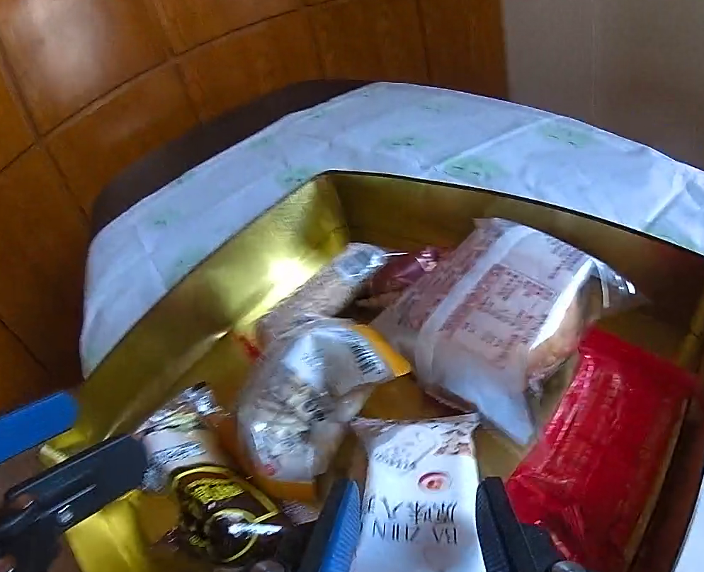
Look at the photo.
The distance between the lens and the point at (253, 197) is 17.4 in.
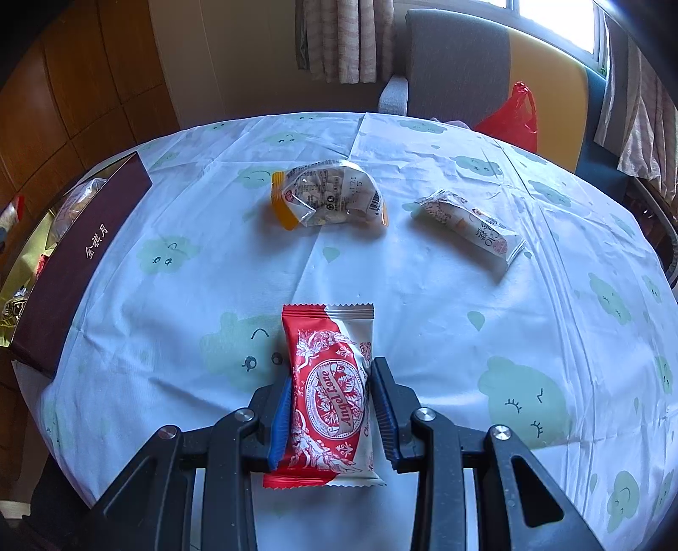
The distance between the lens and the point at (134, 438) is 3.8 in.
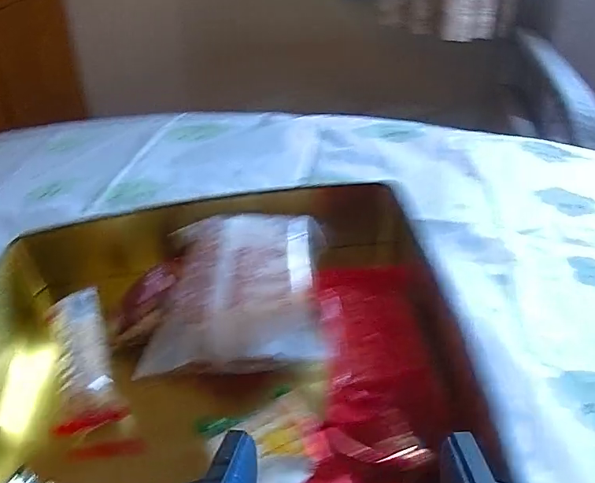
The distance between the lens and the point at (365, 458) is 6.9 in.
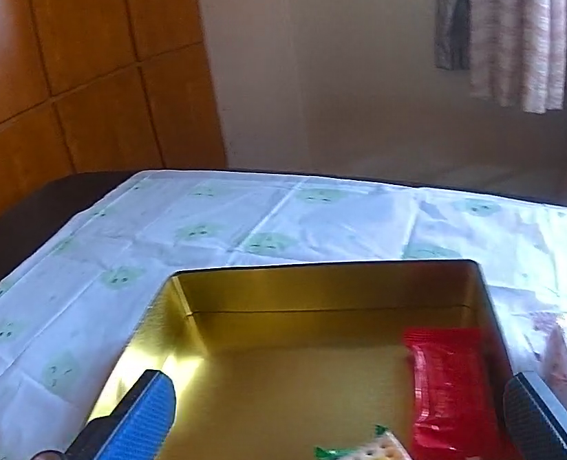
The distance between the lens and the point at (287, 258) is 17.7 in.
